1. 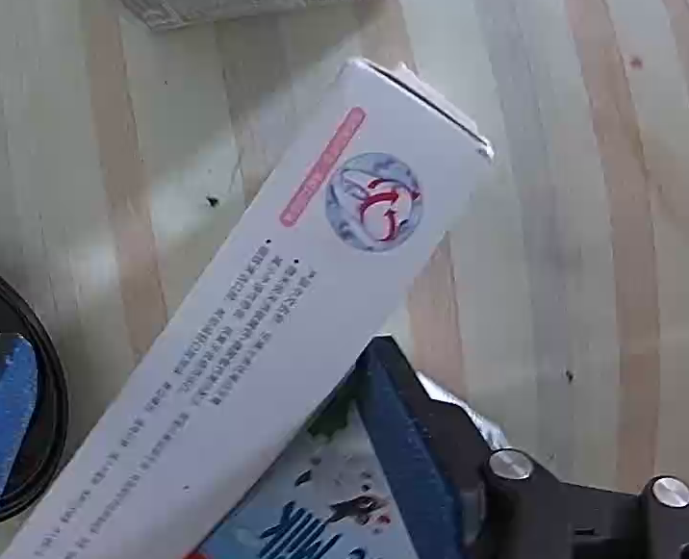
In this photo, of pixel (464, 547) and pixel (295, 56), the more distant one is pixel (295, 56).
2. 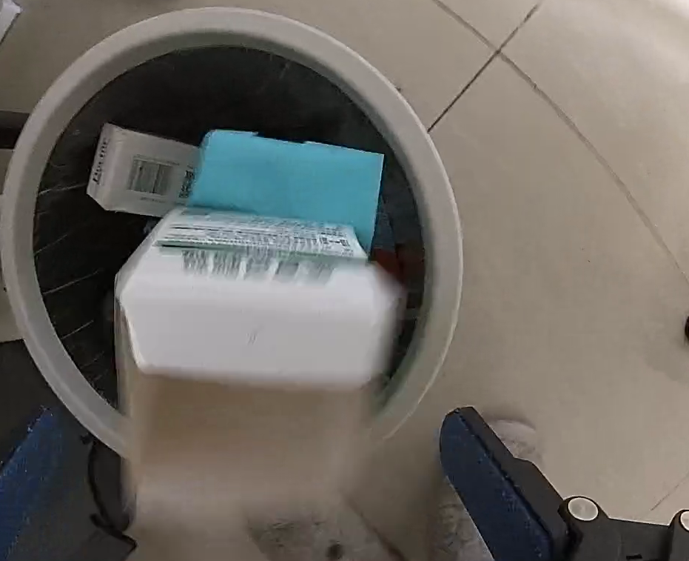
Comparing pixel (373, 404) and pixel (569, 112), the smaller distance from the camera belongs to pixel (373, 404).
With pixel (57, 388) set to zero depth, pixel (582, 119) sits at 178 mm.
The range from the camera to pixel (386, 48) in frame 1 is 149 mm.
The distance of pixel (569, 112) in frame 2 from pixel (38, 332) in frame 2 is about 483 mm.
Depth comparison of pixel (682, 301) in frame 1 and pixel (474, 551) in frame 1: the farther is pixel (682, 301) in frame 1.
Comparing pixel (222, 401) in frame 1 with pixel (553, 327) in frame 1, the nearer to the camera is pixel (222, 401) in frame 1.
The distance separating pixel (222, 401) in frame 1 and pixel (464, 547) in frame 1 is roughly 57 mm.
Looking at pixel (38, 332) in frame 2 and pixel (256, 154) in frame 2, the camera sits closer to pixel (256, 154) in frame 2.
